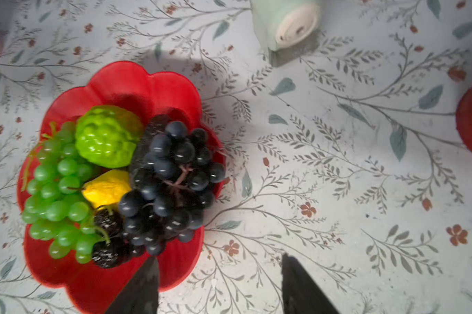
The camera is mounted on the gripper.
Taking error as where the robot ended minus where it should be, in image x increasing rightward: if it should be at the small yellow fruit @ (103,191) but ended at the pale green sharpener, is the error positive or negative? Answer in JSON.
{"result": "positive"}

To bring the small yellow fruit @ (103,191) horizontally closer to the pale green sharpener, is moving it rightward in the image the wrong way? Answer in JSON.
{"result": "no"}

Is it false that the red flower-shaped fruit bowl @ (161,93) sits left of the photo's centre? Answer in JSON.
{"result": "no"}

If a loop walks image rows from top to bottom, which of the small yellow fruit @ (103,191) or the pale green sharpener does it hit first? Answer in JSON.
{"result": "the pale green sharpener"}

